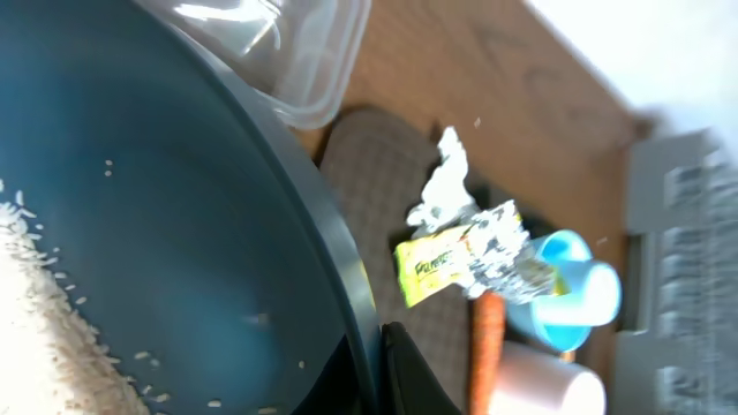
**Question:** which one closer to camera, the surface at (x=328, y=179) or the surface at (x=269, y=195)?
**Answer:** surface at (x=269, y=195)

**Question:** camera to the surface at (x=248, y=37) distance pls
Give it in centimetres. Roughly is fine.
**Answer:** 26

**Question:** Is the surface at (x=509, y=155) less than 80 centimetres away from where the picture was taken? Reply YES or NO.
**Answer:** YES

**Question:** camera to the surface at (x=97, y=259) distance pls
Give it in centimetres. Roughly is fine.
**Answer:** 13

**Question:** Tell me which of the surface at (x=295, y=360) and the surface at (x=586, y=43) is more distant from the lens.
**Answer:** surface at (x=586, y=43)

